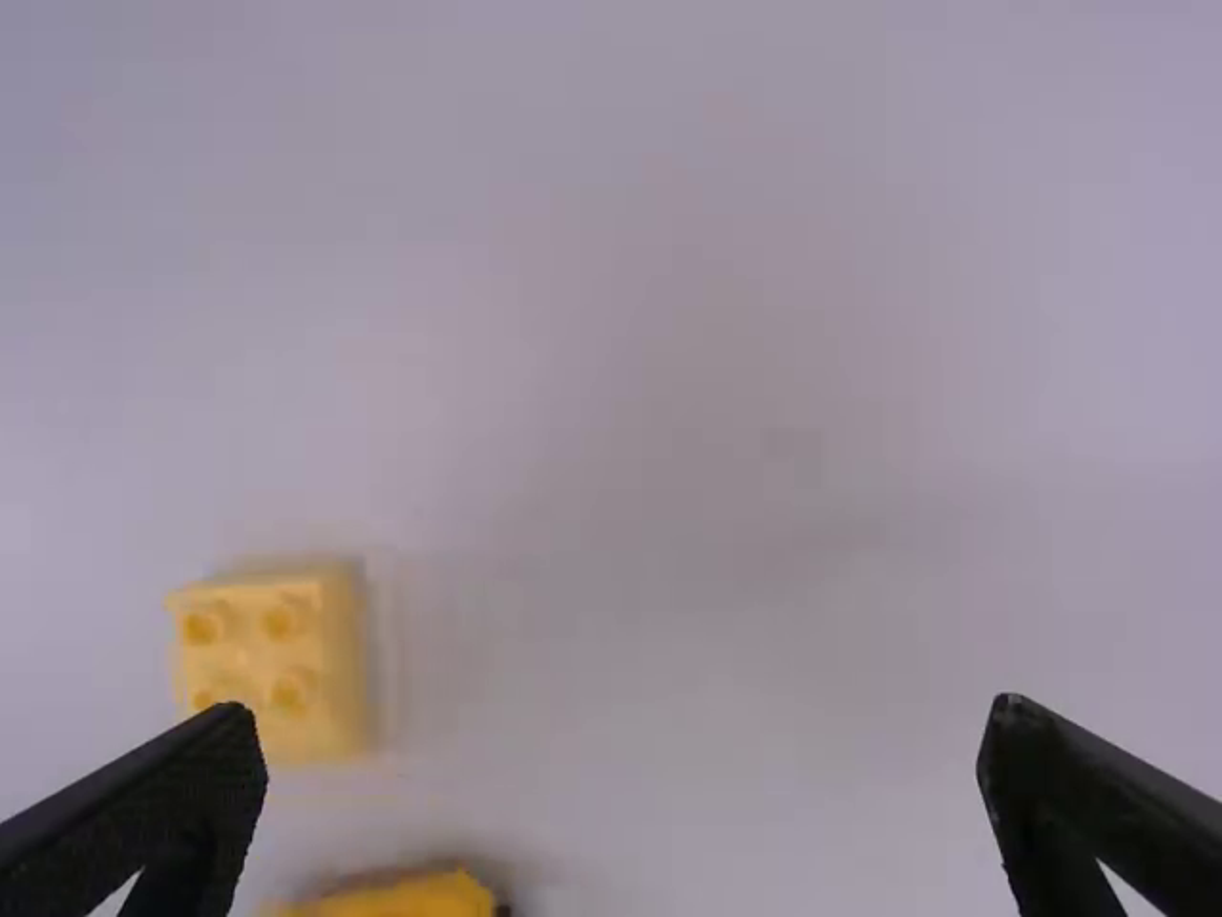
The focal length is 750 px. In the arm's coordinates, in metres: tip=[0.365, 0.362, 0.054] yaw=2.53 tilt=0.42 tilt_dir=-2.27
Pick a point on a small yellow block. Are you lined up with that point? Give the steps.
Small yellow block: pixel (270, 640)
Spot straight below the gripper: (604, 604)
Error right in the image: about -0.071 m
Error up in the image: about -0.003 m
Image right, in the arm's axes = (cos(yaw), sin(yaw)) = (cos(2.53), sin(2.53)) = (-0.819, 0.574)
Image up, in the arm's axes = (-sin(yaw), cos(yaw)) = (-0.574, -0.819)
Move = error right * image right + error up * image up = -0.071 * (-0.819, 0.574) + (-0.003) * (-0.574, -0.819) = (0.060, -0.038) m
Target = tip + move = (0.365, 0.362) + (0.060, -0.038) = (0.425, 0.324) m
Length of the move = sqrt(0.060^2 + (-0.038)^2) = 0.071 m
Lined up (within 0.02 m)? 0.071 >= 0.02, so no
